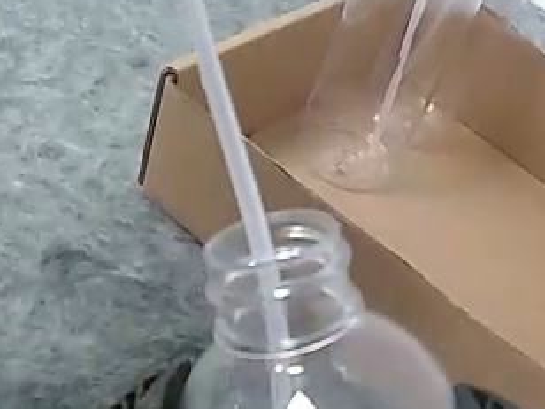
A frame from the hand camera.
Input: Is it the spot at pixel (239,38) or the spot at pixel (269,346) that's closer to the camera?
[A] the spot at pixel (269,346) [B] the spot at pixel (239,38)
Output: [A]
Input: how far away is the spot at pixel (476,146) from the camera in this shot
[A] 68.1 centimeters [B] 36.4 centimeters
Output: [B]
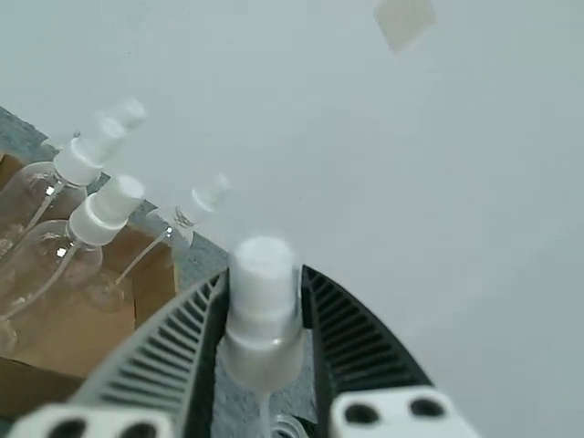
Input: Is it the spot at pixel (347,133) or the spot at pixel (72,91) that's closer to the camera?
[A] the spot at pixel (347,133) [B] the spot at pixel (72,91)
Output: [B]
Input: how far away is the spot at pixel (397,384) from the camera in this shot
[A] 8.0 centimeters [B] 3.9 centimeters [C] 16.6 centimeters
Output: [A]
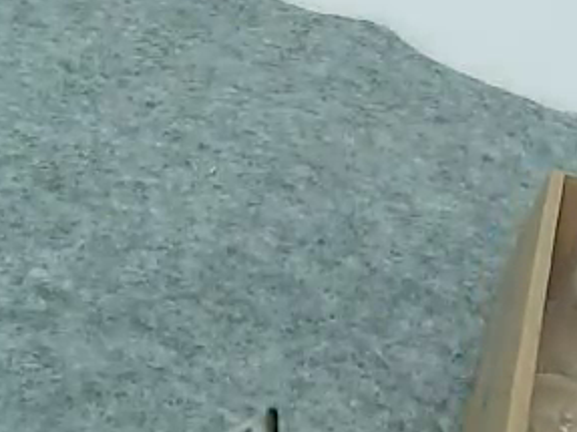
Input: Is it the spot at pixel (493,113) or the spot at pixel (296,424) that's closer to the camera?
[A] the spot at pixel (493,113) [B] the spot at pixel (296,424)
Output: [B]
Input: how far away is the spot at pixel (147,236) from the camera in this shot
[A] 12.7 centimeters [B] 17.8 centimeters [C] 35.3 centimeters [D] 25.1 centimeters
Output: [C]
